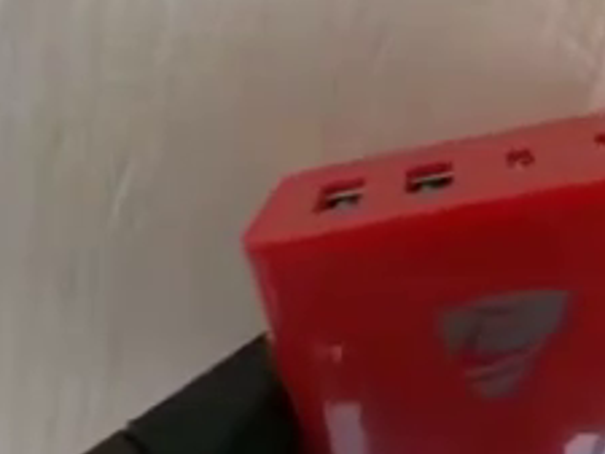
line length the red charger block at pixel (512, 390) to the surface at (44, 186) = 59 mm
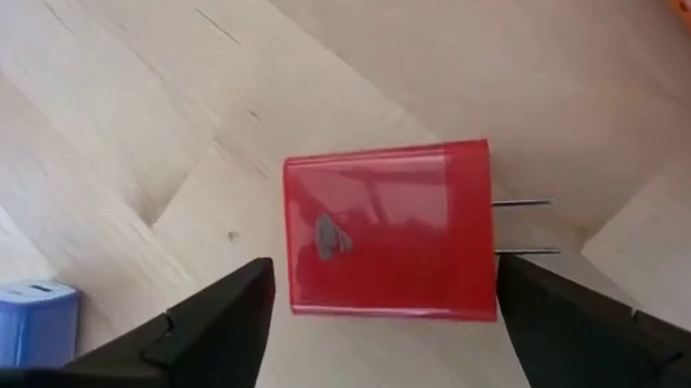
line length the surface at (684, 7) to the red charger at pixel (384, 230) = 93 mm
